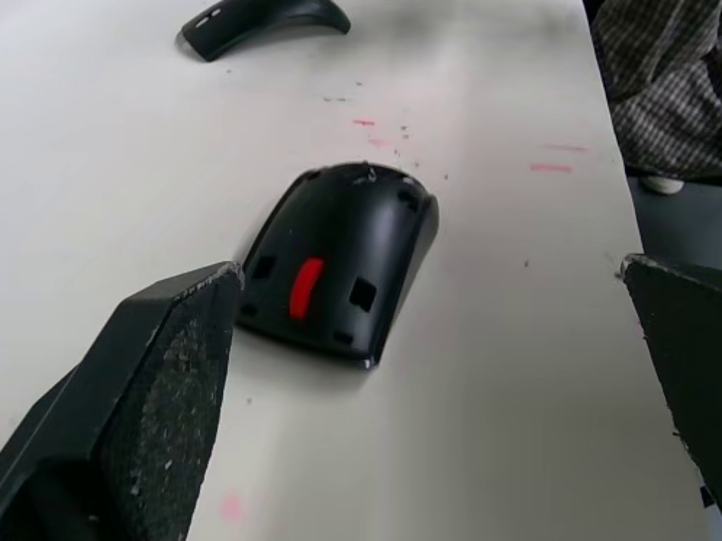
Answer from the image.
Q: what sideways direction should the plaid shirt at (706,81) move in to be centred in the image horizontally?
[a] right
[b] left
A: [b] left
Q: Destination is the glossy curved mouse cover at (337,255). Moving the plaid shirt at (706,81) there: closer to the camera or farther from the camera?
[a] farther
[b] closer
A: [b] closer
Q: The plaid shirt at (706,81) is the goal: which vertical direction on screen gets the glossy curved mouse cover at (337,255) there?
[a] up
[b] down
A: [a] up
Q: Can you confirm whether the glossy curved mouse cover at (337,255) is narrower than 9 cm?
[a] Yes
[b] No
A: [a] Yes
Q: Please say whether the glossy curved mouse cover at (337,255) appears left or right of the plaid shirt at (706,81) in the photo.
[a] left
[b] right
A: [a] left
